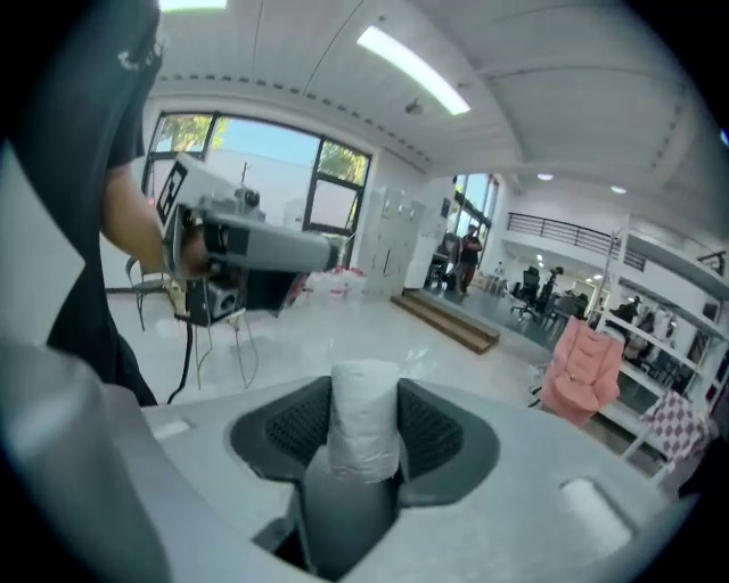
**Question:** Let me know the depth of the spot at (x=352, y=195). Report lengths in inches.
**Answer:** 115.9 inches, roughly.

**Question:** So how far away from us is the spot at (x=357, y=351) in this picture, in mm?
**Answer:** The camera is 1586 millimetres from the spot at (x=357, y=351).

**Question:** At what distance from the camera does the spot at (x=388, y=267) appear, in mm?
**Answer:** The camera is 3009 millimetres from the spot at (x=388, y=267).

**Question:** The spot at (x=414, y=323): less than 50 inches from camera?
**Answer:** No.

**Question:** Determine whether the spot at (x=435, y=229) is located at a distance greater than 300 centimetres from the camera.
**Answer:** Yes.

